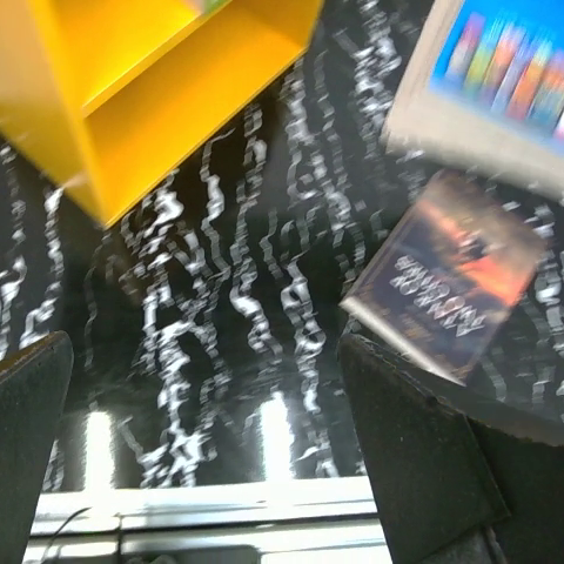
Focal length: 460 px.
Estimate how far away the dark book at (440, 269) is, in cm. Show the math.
Actual span: about 14.9 cm
Opposite edges: (391, 234), (507, 317)
Apparent span = sqrt((507 - 391)^2 + (317 - 234)^2) = 143 px
Distance from the camera = focal length * actual span / apparent span = 460 * 14.9 / 143 = 47.9 cm
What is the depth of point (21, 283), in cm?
47.3
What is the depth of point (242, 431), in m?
0.448
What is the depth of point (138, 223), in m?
0.502
